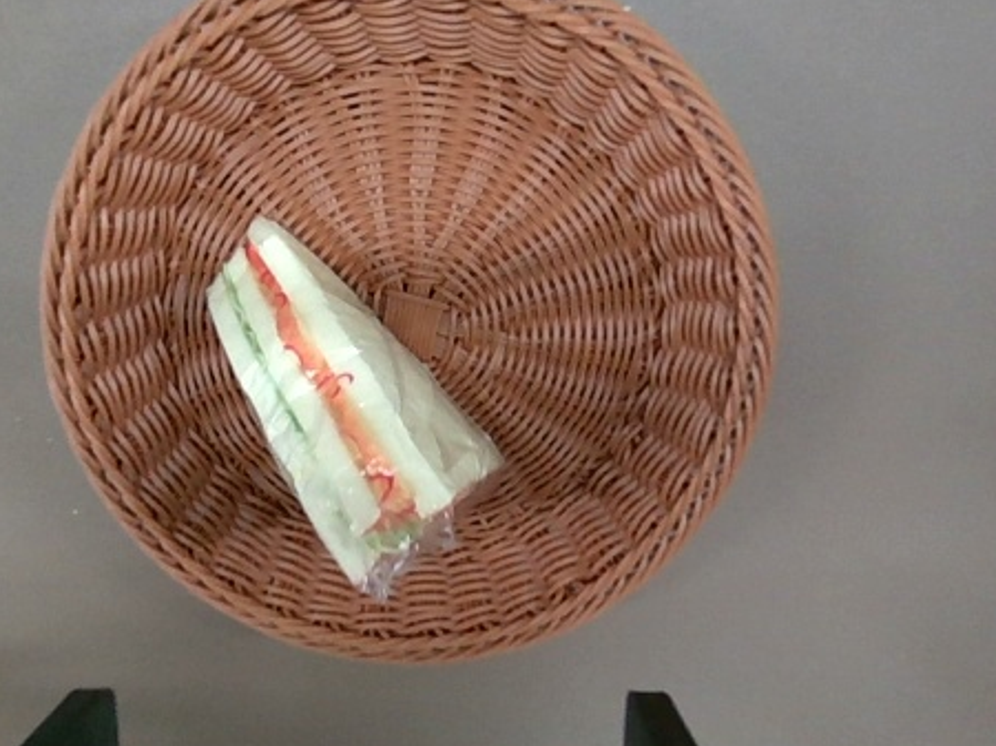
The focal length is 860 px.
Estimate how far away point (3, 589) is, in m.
0.437
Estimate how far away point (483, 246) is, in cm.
36.4
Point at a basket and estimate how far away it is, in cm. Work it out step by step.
Pixel: (614, 218)
Opposite edges: (151, 43), (668, 559)
Size in pixels = sqrt((668 - 151)**2 + (559 - 43)**2) = 730 px
Actual size ~ 28.7 cm
Depth = focal length * actual size / size in pixels = 860 * 28.7 / 730 = 33.8 cm
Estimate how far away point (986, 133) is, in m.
0.369
